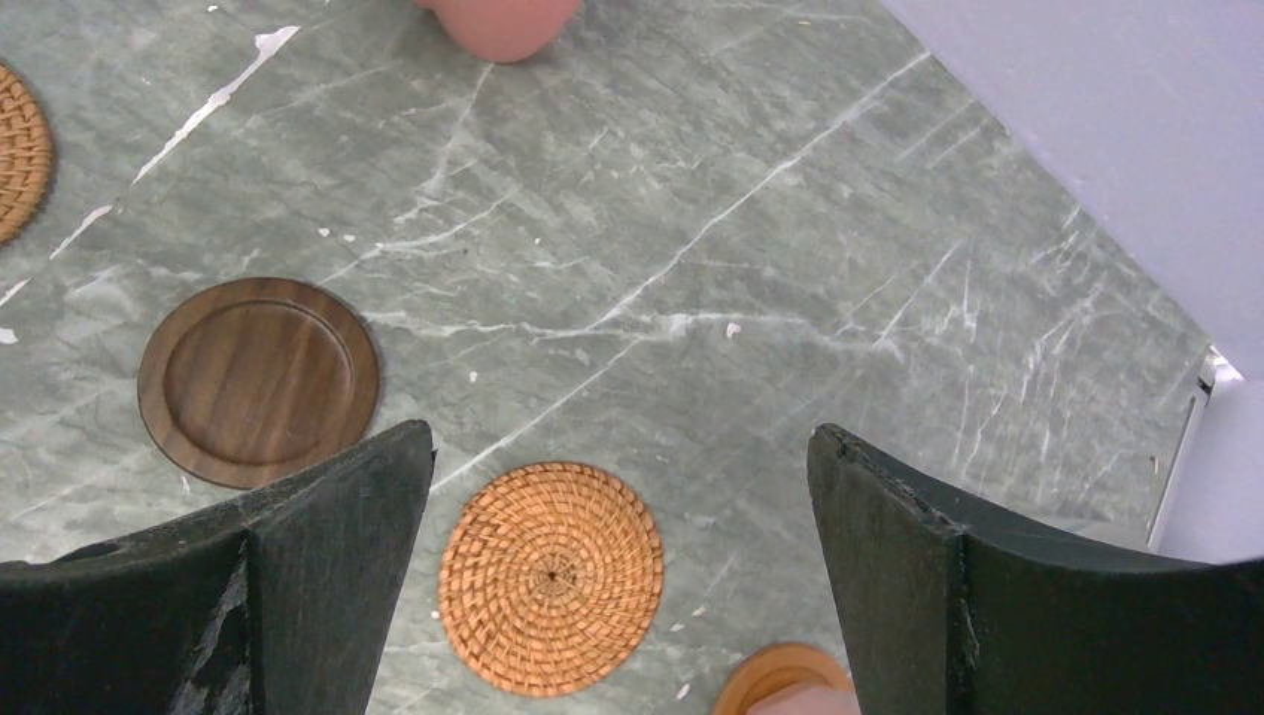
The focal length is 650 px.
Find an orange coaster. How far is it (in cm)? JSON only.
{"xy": [550, 572], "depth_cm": 30.5}
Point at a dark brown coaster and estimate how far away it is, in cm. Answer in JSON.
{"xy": [257, 383], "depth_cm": 27.1}
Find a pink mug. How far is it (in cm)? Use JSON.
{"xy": [503, 30], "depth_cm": 29.7}
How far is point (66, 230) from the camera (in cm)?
25.9
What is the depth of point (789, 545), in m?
0.353
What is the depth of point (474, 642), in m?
0.287
